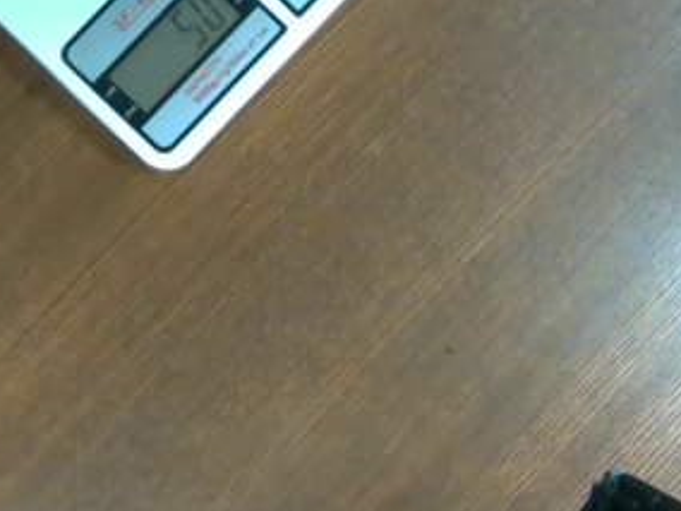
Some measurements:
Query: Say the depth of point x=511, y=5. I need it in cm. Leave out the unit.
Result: 32.1
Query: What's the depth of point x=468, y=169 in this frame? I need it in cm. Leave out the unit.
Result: 31.7
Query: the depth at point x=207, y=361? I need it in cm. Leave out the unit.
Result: 30.2
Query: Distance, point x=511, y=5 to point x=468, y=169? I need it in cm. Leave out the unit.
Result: 6.9
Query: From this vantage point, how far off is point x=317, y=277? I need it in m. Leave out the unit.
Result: 0.309
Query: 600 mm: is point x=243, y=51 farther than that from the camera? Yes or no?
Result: No.
